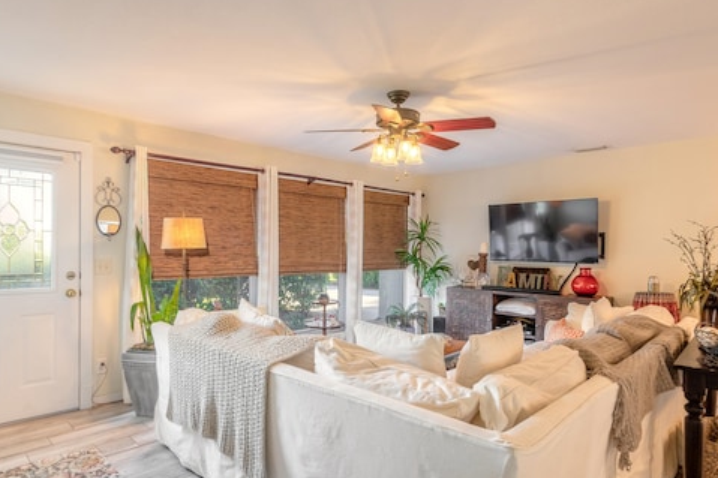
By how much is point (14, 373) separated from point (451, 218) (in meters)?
4.80

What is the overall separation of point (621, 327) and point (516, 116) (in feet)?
5.71

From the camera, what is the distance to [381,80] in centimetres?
274

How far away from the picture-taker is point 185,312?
2.82 metres

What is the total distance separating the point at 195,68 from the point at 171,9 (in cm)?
65

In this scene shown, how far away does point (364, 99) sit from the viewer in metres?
3.09

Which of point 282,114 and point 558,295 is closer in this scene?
point 282,114

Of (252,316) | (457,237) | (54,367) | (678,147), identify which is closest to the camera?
(252,316)

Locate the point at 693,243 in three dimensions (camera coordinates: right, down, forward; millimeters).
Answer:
(3051, 45, 4225)

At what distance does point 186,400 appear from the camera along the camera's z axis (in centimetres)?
233

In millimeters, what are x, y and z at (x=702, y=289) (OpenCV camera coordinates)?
(2045, 307, 2751)

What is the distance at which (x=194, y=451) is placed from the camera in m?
2.44

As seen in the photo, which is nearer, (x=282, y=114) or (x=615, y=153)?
(x=282, y=114)

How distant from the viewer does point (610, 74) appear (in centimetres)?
267

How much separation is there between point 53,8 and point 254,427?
2016mm

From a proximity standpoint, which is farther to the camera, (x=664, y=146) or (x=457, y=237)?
(x=457, y=237)

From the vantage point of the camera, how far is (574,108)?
331cm

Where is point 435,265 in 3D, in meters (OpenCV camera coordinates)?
(0.98, 0.35, 5.89)

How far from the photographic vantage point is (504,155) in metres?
4.88

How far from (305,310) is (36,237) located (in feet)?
8.92

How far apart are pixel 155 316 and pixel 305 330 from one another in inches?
86.0

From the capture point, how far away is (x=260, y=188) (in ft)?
14.6

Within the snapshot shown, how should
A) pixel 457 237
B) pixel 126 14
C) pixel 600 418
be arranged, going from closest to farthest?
pixel 600 418 → pixel 126 14 → pixel 457 237
